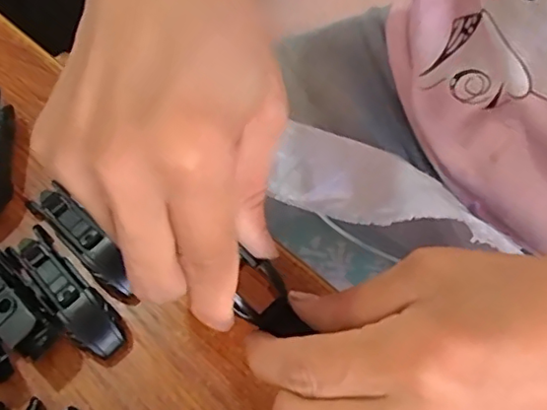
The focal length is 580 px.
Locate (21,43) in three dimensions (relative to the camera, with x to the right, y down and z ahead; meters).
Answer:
(-0.145, -0.093, 0.327)

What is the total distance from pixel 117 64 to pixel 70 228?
0.374 ft

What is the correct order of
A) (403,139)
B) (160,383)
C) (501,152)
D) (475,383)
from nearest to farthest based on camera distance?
(475,383), (160,383), (501,152), (403,139)

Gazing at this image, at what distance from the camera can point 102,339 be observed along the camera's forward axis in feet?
0.768

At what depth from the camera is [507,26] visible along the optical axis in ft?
0.910

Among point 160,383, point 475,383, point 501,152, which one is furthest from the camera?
point 501,152

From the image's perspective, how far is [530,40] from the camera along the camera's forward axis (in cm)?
27.0

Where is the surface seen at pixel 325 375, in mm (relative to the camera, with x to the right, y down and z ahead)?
(15, 50, 168)

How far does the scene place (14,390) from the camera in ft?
0.744

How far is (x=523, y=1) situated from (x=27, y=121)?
9.52 inches

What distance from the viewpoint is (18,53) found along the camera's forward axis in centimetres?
32.5

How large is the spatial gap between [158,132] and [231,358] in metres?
0.112

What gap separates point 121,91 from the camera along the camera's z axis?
0.157 metres

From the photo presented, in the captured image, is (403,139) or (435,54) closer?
(435,54)

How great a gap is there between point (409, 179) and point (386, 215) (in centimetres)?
2.9

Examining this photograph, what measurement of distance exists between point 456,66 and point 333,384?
22.9 cm

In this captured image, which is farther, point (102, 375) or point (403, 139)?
point (403, 139)

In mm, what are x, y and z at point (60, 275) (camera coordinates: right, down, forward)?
(-91, 30, 240)

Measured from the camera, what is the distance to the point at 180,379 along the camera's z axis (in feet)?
0.735

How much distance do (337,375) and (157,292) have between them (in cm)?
6.0

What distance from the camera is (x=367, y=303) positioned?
0.644ft

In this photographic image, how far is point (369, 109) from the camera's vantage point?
0.432 meters

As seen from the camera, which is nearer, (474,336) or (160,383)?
(474,336)
